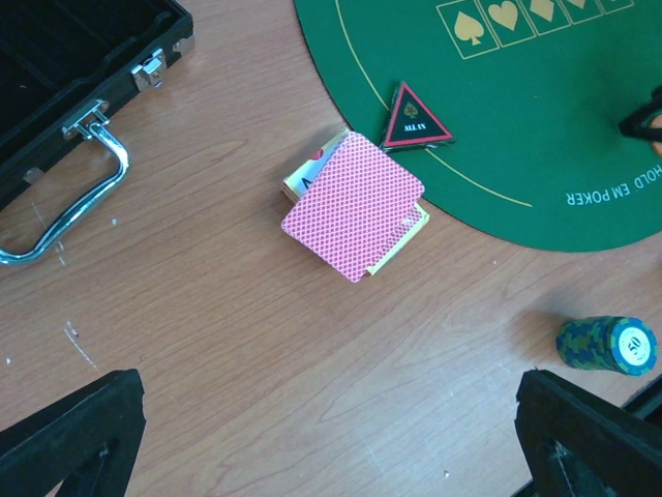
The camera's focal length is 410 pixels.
In order to be centred horizontally, the black case located at <72, 54> would have to be shifted to the right.
Vertical direction in the photo, the case handle located at <95, 129> to the black case located at <72, 54>: up.
Moving the case handle located at <95, 129> over to the triangle located at <415, 128> requires a horizontal shift in the frame to the right.
The vertical direction in the image that takes the gripper toward the triangle located at <415, 128> is up.
